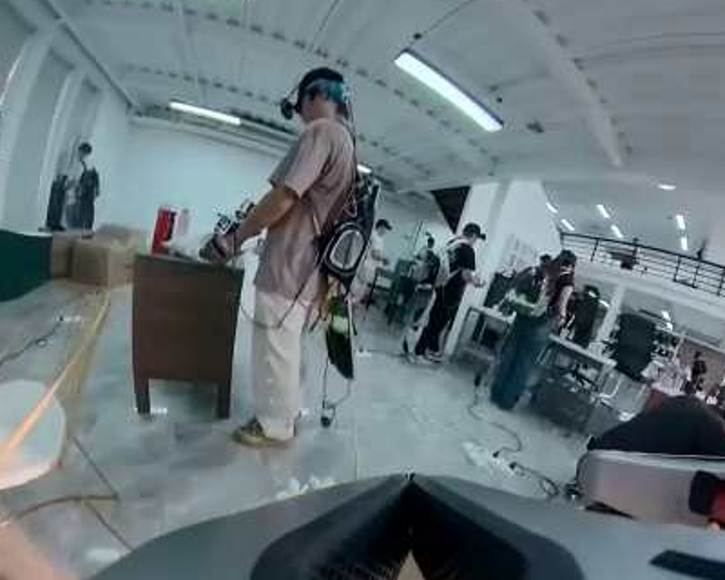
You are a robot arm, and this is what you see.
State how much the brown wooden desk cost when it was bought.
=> Can't tell from the photo.
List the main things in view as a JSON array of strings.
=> ["people", "cap", "backpack", "wooden desk", "cardboard box", "tables", "office chairs", "cables", "ceiling lights", "railing"]
Give me the range from the camera to the spot at pixel 446,280.
=> Roughly 2.70 m.
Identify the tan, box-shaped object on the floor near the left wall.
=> It is a cardboard box.
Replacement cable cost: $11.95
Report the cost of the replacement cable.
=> $11.95
Distance, the spot at pixel 522,147 to the person at 296,252?
=> About 3.22 m.
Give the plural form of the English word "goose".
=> Geese
What depth would a depth sensor at the camera report for the person at 296,252?
=> Roughly 0.99 m.
